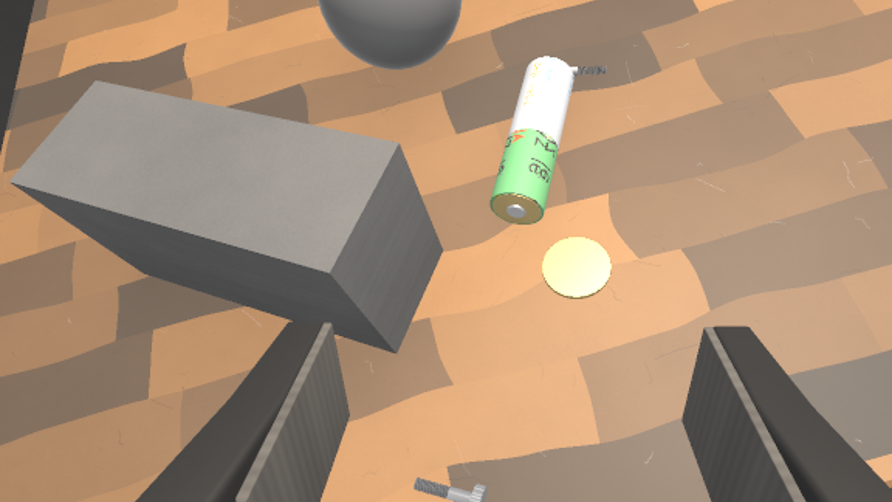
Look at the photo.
**The bolt at [589, 70] within 30cm of the fingers' ends?**
yes

**The coin at [576, 268] within 25cm of the fingers' ends?**
yes

**The battery within 7cm of the fingers' ends?**
no

**The bolt at [456, 495] within 11cm of the fingers' ends?**
yes

**The block at [243, 208] within 7cm of the fingers' ends?**
no

**The spot at [124, 352] within 10cm of the fingers' ends?**
no

**If the end effector travels 6cm straight along where it's pointed, does it stop short of the spot at [544, 468]?**
no

**My fingers vs the spot at [206, 115]: how far apart, left to right in centimetres? No need to be exact.**
left: 10cm

